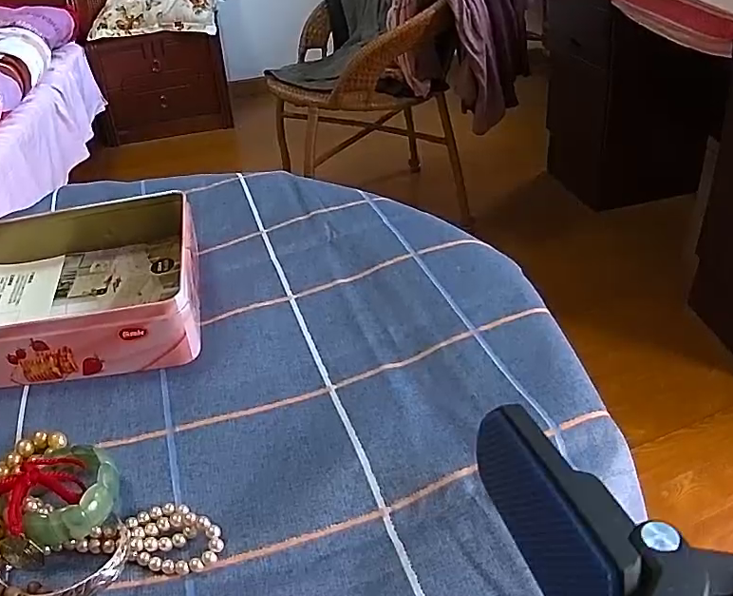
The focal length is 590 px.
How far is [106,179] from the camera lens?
1.897 meters

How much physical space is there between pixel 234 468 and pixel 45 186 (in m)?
1.345

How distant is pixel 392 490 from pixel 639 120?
1.563 meters

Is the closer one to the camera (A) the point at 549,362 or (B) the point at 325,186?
(A) the point at 549,362

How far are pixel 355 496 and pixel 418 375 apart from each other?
85mm

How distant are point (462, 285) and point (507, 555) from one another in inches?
7.54

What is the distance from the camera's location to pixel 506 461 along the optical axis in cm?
10.2

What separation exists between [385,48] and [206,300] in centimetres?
92.7

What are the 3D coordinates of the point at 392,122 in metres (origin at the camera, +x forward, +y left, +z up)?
(1.977, -0.104, 0.605)

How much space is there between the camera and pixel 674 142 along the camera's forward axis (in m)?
1.578

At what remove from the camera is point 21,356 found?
0.309 m

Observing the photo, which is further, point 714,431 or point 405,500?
point 714,431

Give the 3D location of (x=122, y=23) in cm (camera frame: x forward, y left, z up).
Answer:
(185.8, 87.9, 102.4)

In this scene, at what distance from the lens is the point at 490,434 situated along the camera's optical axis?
10.8 centimetres

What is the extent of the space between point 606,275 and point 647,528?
1461mm

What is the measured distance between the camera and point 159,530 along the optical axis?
0.243 m

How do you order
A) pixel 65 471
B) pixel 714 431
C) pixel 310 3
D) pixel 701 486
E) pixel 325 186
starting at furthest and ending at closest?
1. pixel 310 3
2. pixel 714 431
3. pixel 701 486
4. pixel 325 186
5. pixel 65 471

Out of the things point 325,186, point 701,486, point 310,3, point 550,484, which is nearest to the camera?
point 550,484

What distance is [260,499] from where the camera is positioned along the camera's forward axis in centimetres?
26.5

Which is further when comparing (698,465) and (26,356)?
(698,465)

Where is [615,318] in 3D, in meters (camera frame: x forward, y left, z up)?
(1.290, -0.593, -0.060)

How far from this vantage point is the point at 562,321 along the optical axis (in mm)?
1285

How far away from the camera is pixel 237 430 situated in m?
0.302
